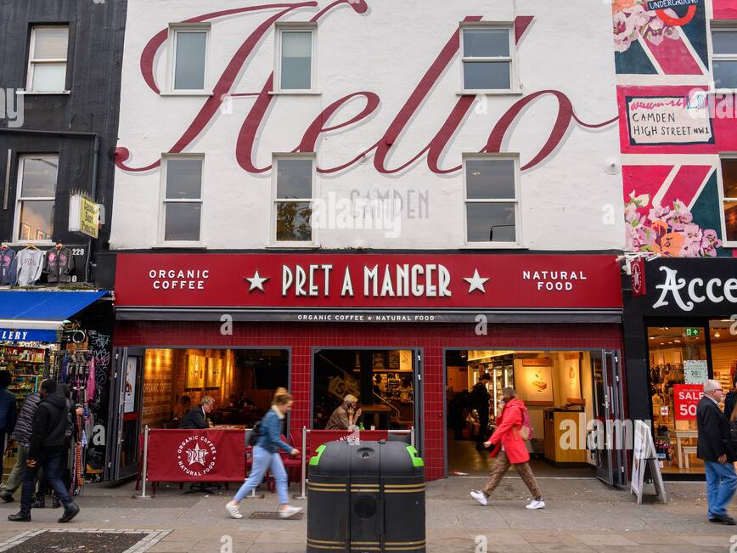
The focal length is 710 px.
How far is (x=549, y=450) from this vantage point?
15.8 m

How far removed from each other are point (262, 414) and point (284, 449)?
21.1 ft

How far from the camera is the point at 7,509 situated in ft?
35.7

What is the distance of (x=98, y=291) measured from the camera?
533 inches

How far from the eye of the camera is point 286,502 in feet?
32.6

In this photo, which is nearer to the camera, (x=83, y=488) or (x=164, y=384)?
(x=83, y=488)

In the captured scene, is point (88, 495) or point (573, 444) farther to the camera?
point (573, 444)

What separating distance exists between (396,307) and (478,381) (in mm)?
6238

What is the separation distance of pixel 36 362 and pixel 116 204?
414 centimetres

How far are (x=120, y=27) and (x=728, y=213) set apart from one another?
1310 cm

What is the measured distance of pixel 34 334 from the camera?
11.6m

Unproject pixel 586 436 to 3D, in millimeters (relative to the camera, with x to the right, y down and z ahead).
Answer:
(4435, 3249, 14739)

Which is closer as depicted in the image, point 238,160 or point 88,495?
point 88,495

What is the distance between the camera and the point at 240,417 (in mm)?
15916

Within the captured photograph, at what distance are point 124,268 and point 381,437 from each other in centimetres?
596

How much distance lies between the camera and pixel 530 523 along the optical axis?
10352 mm

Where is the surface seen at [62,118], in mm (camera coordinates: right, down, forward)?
(-6400, -3301, 14701)

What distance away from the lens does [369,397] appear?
1562cm

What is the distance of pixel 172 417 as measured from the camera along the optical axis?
1533 centimetres

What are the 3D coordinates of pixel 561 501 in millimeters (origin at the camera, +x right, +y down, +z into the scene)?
(3246, 3782, 12191)

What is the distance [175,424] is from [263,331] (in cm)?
283
